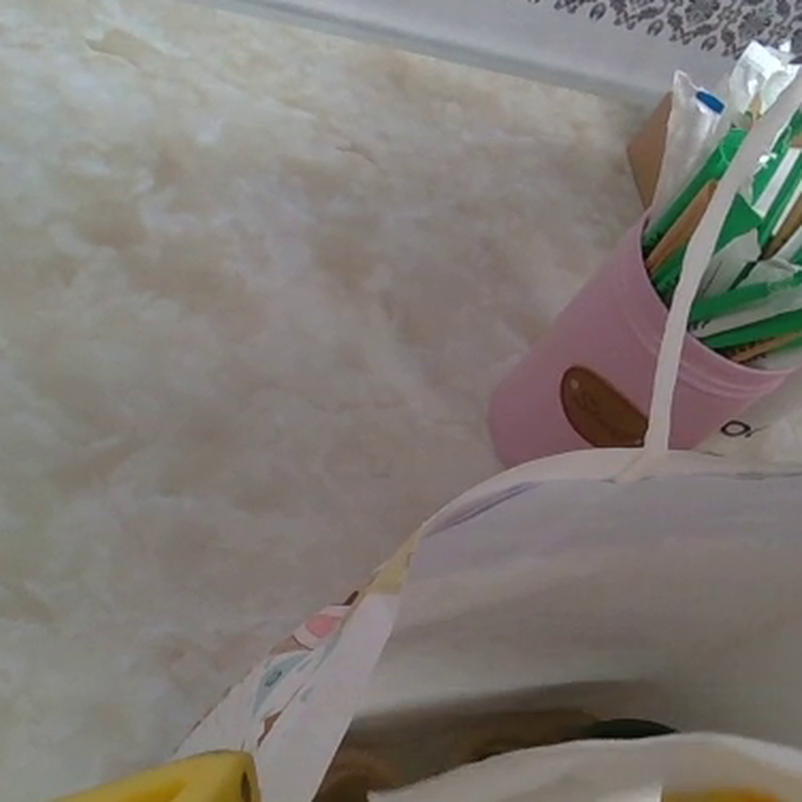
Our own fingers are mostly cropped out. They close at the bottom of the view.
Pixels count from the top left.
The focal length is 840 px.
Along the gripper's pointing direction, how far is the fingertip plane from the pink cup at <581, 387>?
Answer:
33.0cm.
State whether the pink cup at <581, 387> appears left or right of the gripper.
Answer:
For the pink cup at <581, 387>, it's right.
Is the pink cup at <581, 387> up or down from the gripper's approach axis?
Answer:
The gripper should go down.
